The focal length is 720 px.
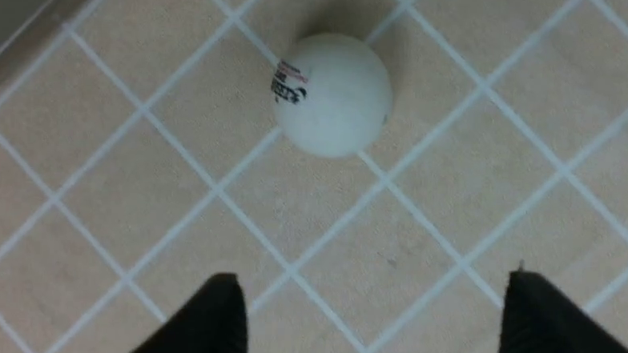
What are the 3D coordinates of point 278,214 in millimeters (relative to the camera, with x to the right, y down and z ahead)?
(-13, 14, 264)

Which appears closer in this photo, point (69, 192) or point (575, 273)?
point (575, 273)

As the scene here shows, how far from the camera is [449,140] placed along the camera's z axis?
0.830ft

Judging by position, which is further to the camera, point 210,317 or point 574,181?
point 574,181

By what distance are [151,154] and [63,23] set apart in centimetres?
5.8

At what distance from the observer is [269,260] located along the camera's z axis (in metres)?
0.267

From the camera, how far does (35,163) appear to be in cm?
27.6

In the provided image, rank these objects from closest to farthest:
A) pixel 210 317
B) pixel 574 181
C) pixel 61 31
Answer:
pixel 210 317
pixel 574 181
pixel 61 31

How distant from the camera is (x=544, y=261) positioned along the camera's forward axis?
0.252 meters

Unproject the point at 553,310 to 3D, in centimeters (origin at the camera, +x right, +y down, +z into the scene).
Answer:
(3.3, 1.9, 10.0)

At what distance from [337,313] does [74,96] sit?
0.125 m

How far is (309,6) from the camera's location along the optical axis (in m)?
0.256

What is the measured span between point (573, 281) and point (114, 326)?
0.552ft

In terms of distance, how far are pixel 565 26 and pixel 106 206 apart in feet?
0.582

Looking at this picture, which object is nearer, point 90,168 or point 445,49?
point 445,49

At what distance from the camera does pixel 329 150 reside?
0.750 ft

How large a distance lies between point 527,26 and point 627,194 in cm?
6.8

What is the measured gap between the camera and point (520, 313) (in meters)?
0.106

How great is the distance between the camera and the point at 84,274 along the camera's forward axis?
27.7 cm

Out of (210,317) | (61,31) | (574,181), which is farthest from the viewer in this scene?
(61,31)

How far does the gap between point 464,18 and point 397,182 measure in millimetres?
62

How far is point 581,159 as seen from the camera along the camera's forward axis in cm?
24.7

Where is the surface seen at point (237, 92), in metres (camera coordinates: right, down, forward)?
(-0.028, -0.031, 0.262)
